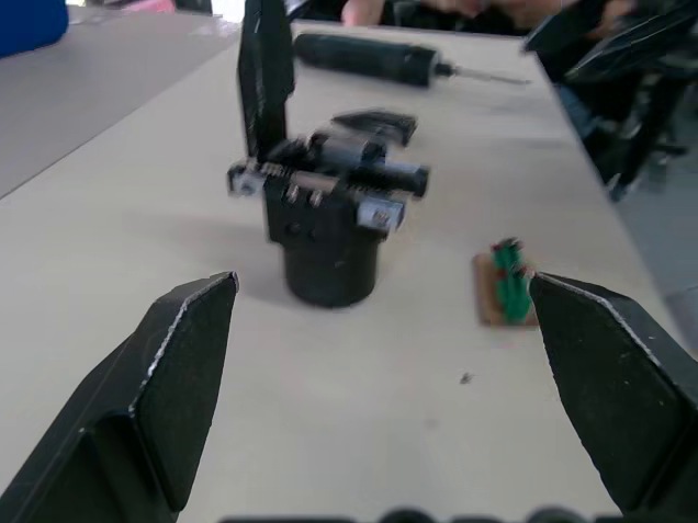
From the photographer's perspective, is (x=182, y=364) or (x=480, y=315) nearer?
(x=182, y=364)

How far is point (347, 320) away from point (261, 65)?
0.12m

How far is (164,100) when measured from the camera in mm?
419

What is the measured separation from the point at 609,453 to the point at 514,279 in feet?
0.47

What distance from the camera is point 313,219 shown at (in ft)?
0.59

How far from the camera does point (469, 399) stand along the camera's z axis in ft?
0.56

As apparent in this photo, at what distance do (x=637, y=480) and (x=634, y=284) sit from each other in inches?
7.40

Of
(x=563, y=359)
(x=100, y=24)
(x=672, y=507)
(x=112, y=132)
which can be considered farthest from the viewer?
(x=100, y=24)

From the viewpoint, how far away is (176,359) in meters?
0.07

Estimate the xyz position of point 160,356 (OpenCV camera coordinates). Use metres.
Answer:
(-0.028, 0.014, 0.065)

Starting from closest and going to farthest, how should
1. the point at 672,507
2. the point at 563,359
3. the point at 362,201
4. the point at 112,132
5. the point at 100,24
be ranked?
1. the point at 672,507
2. the point at 563,359
3. the point at 362,201
4. the point at 112,132
5. the point at 100,24

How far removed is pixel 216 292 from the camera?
0.09 metres

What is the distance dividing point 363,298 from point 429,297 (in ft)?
0.11

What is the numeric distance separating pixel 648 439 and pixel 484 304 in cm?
14.8

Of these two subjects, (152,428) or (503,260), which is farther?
(503,260)

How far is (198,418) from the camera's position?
0.08 metres

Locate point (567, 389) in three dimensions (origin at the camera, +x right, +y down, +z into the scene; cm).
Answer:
(4.4, 2.6, 8.6)

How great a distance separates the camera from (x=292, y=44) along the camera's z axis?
17.9 centimetres

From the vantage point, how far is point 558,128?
36.5 cm

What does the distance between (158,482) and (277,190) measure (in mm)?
129

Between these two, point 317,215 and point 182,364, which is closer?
point 182,364

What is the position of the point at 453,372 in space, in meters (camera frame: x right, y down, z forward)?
(0.044, 0.047, 0.182)

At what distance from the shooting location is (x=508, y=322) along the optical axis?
0.661 feet
